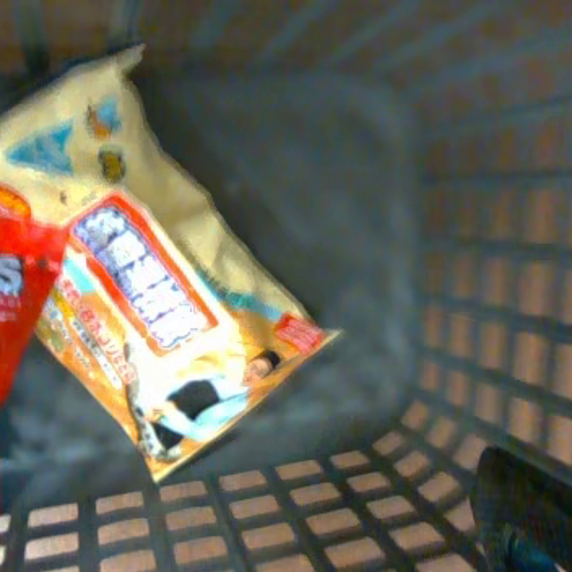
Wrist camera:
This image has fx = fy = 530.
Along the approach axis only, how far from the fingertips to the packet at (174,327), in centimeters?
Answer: Around 16.2cm
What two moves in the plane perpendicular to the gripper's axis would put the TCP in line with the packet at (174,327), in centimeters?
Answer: Left by 2.1cm and down by 6.1cm
